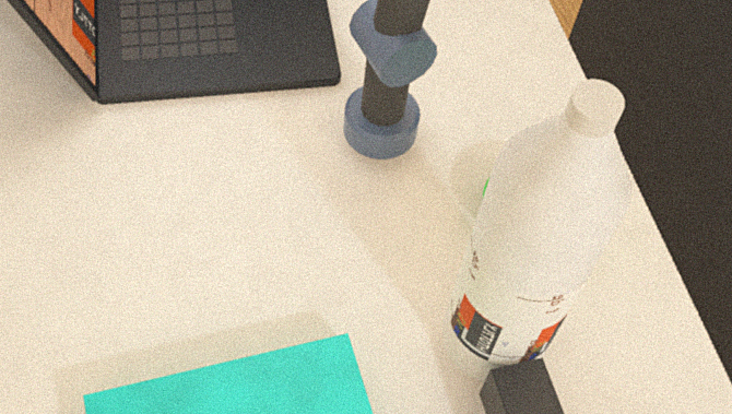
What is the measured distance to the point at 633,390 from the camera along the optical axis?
775mm

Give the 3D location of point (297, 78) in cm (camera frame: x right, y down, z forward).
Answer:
(-6.6, -12.5, 91.5)

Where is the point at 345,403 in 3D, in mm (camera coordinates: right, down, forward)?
(-16, 152, 721)

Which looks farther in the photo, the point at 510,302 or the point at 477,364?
the point at 477,364

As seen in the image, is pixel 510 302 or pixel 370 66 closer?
pixel 510 302

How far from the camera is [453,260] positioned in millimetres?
830

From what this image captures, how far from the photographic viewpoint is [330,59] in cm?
93.1

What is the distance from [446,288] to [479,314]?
12.3cm

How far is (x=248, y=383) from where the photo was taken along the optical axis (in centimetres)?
72.4

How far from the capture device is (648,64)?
1393 millimetres

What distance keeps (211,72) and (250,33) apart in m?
0.064

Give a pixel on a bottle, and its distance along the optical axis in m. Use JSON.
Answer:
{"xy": [539, 233], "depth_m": 0.578}

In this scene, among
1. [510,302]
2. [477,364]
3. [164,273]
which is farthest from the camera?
[164,273]

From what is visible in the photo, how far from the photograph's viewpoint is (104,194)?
2.755ft

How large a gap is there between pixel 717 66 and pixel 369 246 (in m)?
0.636

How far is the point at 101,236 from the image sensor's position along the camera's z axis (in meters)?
0.816

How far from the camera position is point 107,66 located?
0.906m

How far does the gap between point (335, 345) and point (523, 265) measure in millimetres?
198
